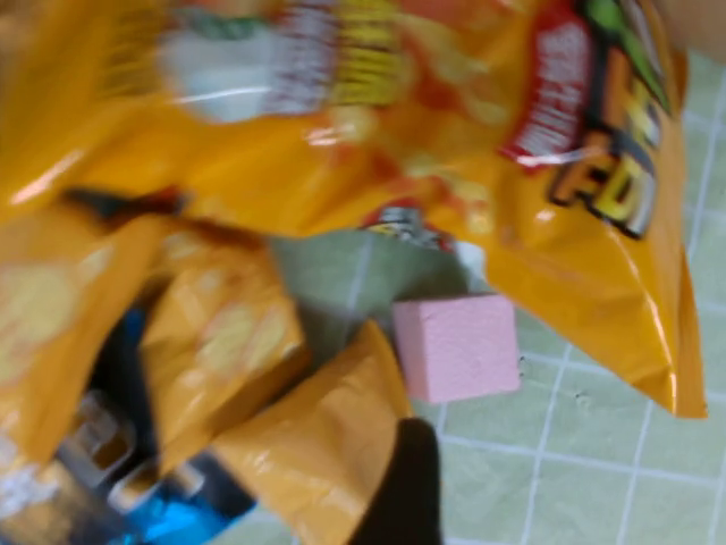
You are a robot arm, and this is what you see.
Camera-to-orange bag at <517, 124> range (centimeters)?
19.4 cm
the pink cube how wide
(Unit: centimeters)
4.4 cm
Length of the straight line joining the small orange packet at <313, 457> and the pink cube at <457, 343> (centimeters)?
6.6 cm
